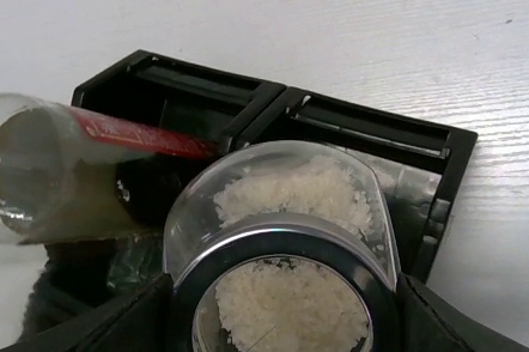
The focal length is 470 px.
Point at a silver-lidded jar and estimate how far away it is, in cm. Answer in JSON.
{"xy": [283, 256], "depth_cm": 13.2}
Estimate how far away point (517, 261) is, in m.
0.286
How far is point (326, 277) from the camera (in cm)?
14.3
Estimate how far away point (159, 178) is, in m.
0.254
